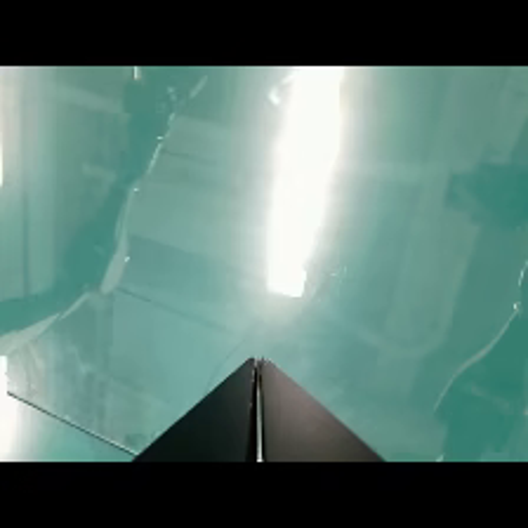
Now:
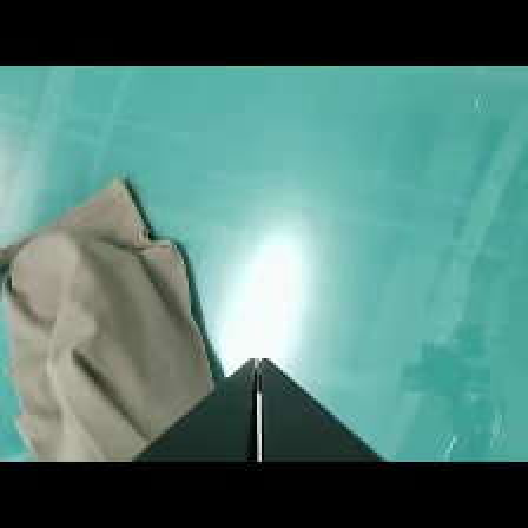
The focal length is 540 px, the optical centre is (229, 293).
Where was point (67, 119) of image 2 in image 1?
out of view
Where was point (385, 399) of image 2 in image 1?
[410, 213]
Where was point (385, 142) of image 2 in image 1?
out of view
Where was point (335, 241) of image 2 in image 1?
out of view
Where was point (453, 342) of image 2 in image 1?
out of view
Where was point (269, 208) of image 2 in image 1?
out of view
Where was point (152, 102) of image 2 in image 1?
out of view
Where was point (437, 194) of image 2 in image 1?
out of view
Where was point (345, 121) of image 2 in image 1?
out of view
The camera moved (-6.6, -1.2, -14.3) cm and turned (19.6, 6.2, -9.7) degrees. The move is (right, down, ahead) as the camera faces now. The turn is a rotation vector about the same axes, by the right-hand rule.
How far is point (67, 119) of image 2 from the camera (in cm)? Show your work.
Same point in image 1: out of view, so can't triangulate
Estimated depth ≈ 58.5 cm
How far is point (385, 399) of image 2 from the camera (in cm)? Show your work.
Same point in image 1: (410, 213)
Lens distortion: small
Corrected for the turn = (410, 213) rotated by (-19.6, -6.2, 9.7) degrees = (344, 425)
Parallax in x = 344 - 385 = -41 px
Pixels from centre = 344 - 229 = 115 px
Depth = (focal length · move right - pixels from centre · move ahead) / parallax = (540 · (-6.6) - 115 · (-14.3)) / (-41) = (-3564 - (-1644.5)) / (-41) = -1919.5 / (-41) = 46.8 cm
